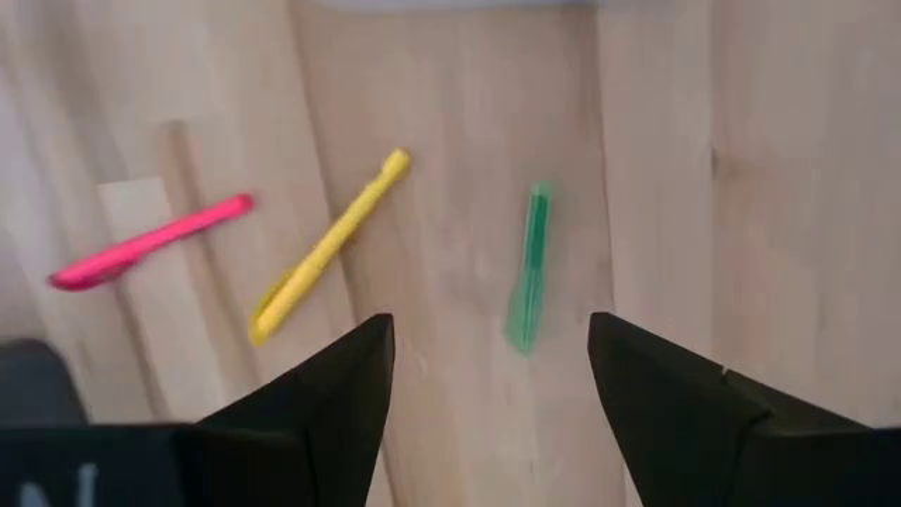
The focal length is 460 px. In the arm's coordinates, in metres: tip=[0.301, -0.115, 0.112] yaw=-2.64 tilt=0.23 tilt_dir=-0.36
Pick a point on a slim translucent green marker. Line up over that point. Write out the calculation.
Slim translucent green marker: pixel (524, 316)
Spot straight below the gripper: (512, 253)
Offset right in the picture ≈ 0.006 m
Offset up in the picture ≈ -0.033 m
Picture right, in the arm's axes = (cos(yaw), sin(yaw)) = (cos(-2.64), sin(-2.64)) = (-0.877, -0.481)
Picture up, in the arm's axes = (-sin(yaw), cos(yaw)) = (0.481, -0.877)
Move = offset right · picture right + offset up · picture up = 0.006 · (-0.877, -0.481) + (-0.033) · (0.481, -0.877) = (-0.021, 0.026) m
Goal = tip + move = (0.301, -0.115) + (-0.021, 0.026) = (0.280, -0.089) m
Distance to move = √((-0.021)² + 0.026²) = 0.033 m
Lined up to begin with (within 0.02 m)? 0.033 ≥ 0.02, so no
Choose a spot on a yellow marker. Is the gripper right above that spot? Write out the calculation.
Yellow marker: pixel (283, 296)
Spot straight below the gripper: (512, 253)
Offset right in the picture ≈ -0.120 m
Offset up in the picture ≈ -0.024 m
Picture right, in the arm's axes = (cos(yaw), sin(yaw)) = (cos(-2.64), sin(-2.64)) = (-0.877, -0.481)
Picture up, in the arm's axes = (-sin(yaw), cos(yaw)) = (0.481, -0.877)
Move = offset right · picture right + offset up · picture up = -0.120 · (-0.877, -0.481) + (-0.024) · (0.481, -0.877) = (0.094, 0.079) m
Goal = tip + move = (0.301, -0.115) + (0.094, 0.079) = (0.395, -0.036) m
Distance to move = √(0.094² + 0.079²) = 0.123 m
Lined up (within 0.02 m)? 0.123 ≥ 0.02, so no
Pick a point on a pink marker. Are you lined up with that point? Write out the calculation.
Pink marker: pixel (95, 269)
Spot straight below the gripper: (512, 253)
Offset right in the picture ≈ -0.234 m
Offset up in the picture ≈ -0.012 m
Picture right, in the arm's axes = (cos(yaw), sin(yaw)) = (cos(-2.64), sin(-2.64)) = (-0.877, -0.481)
Picture up, in the arm's axes = (-sin(yaw), cos(yaw)) = (0.481, -0.877)
Move = offset right · picture right + offset up · picture up = -0.234 · (-0.877, -0.481) + (-0.012) · (0.481, -0.877) = (0.199, 0.123) m
Goal = tip + move = (0.301, -0.115) + (0.199, 0.123) = (0.500, 0.008) m
Distance to move = √(0.199² + 0.123²) = 0.234 m
Lined up (within 0.02 m)? 0.234 ≥ 0.02, so no
